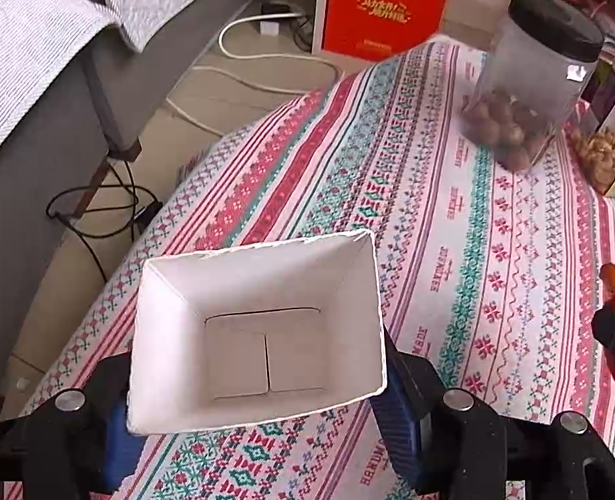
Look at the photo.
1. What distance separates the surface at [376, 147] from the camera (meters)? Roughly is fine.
approx. 0.39 m
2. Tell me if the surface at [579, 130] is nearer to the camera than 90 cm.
yes
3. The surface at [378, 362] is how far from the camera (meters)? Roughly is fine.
approx. 0.09 m
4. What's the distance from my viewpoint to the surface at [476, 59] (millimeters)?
approx. 475 mm
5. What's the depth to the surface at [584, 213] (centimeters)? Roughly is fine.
approx. 35 cm
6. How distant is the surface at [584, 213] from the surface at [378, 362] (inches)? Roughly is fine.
approx. 15 in
